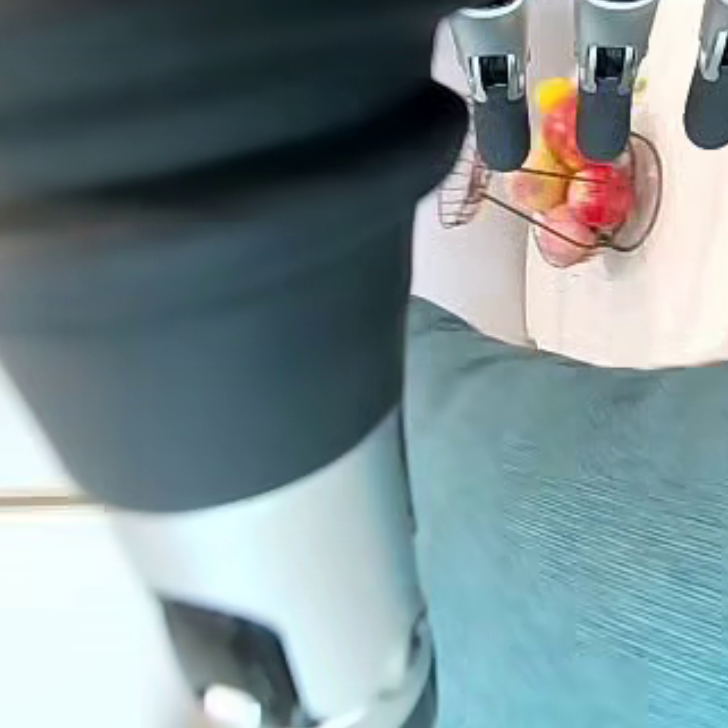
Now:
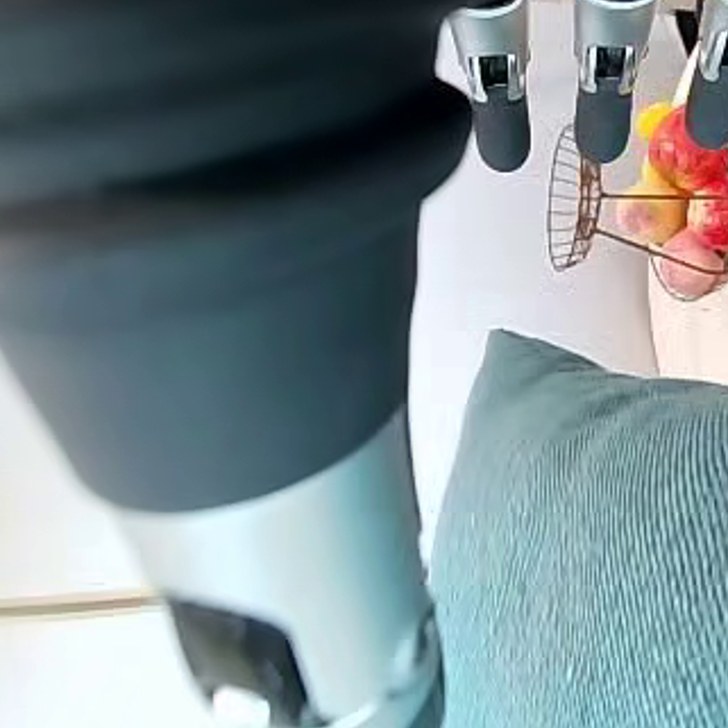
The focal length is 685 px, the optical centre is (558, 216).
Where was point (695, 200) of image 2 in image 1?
[576, 180]
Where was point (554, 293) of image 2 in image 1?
[436, 241]
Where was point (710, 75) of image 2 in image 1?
on the gripper
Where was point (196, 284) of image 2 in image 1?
on the gripper
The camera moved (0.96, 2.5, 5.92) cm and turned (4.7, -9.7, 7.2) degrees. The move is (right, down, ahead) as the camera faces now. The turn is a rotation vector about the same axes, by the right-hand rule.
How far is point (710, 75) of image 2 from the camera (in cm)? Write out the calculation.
In image 1: it moves with the camera, so can't triangulate
Estimated depth ≈ 16.7 cm
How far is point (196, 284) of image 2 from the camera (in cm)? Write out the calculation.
In image 1: it moves with the camera, so can't triangulate
Estimated depth ≈ 5.2 cm
